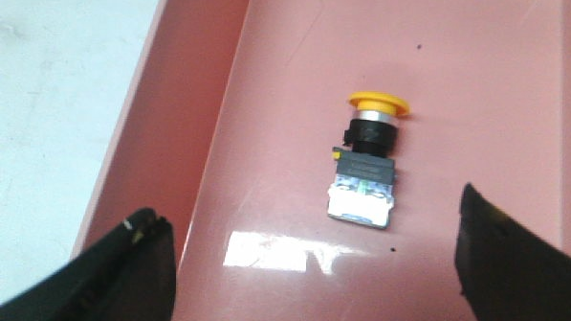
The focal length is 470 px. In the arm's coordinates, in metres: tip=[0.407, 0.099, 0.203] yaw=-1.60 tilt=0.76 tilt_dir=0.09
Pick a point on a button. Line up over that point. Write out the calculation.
Button: pixel (367, 163)
Going straight down, the gripper lands at: (349, 280)
Offset right in the image ≈ 0.014 m
Offset up in the image ≈ 0.061 m
Image right, in the arm's axes = (cos(yaw), sin(yaw)) = (cos(-1.60), sin(-1.60)) = (-0.029, -1.000)
Image up, in the arm's axes = (-sin(yaw), cos(yaw)) = (1.000, -0.029)
Move = offset right · image right + offset up · image up = 0.014 · (-0.029, -1.000) + 0.061 · (1.000, -0.029) = (0.061, -0.016) m
Target = tip + move = (0.407, 0.099) + (0.061, -0.016) = (0.468, 0.083) m
Length of the move = √(0.061² + (-0.016)²) = 0.063 m
Lined up before moving (within 0.02 m)? 0.063 ≥ 0.02, so no
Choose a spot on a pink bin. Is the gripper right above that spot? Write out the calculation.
Pink bin: pixel (219, 54)
Going straight down, the gripper lands at: (349, 280)
Offset right in the image ≈ -0.077 m
Offset up in the image ≈ 0.140 m
Image right, in the arm's axes = (cos(yaw), sin(yaw)) = (cos(-1.60), sin(-1.60)) = (-0.029, -1.000)
Image up, in the arm's axes = (-sin(yaw), cos(yaw)) = (1.000, -0.029)
Move = offset right · image right + offset up · image up = -0.077 · (-0.029, -1.000) + 0.140 · (1.000, -0.029) = (0.142, 0.073) m
Target = tip + move = (0.407, 0.099) + (0.142, 0.073) = (0.549, 0.172) m
Length of the move = √(0.142² + 0.073²) = 0.160 m
Lined up (within 0.02 m)? 0.160 ≥ 0.02, so no
